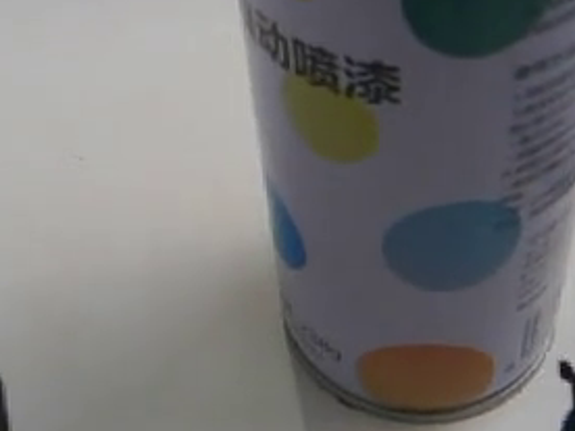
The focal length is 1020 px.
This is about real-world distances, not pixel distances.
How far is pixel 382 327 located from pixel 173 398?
0.056 metres

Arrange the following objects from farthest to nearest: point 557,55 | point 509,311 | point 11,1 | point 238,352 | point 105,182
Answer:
point 11,1 > point 105,182 > point 238,352 > point 509,311 > point 557,55

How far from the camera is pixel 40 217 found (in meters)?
0.254

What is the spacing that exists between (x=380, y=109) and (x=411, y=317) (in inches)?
2.00

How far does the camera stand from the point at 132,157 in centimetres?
26.5

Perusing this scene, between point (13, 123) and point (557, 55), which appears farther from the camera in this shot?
point (13, 123)

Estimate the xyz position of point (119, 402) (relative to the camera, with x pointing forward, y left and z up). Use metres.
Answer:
(0.218, 0.036, -0.040)

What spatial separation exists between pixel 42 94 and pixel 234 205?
70mm

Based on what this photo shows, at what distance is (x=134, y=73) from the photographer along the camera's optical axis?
28.6 centimetres

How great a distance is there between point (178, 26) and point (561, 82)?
0.577 feet

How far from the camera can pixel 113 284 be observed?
0.784ft

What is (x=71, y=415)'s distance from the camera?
217 mm

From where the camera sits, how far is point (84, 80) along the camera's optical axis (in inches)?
11.26

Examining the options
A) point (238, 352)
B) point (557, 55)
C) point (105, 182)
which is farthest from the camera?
point (105, 182)

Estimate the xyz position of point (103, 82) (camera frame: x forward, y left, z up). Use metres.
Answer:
(0.285, 0.051, 0.037)

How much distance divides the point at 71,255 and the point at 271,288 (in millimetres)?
50

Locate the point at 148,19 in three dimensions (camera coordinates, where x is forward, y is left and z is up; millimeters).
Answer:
(301, 41, 58)

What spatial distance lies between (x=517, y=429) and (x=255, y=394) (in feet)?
0.178

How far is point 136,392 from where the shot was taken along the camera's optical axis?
0.220 meters

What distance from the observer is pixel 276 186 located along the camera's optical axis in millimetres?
177

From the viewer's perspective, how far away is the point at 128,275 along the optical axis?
0.240m

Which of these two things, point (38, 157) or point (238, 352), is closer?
point (238, 352)

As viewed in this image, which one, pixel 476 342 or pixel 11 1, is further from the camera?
pixel 11 1
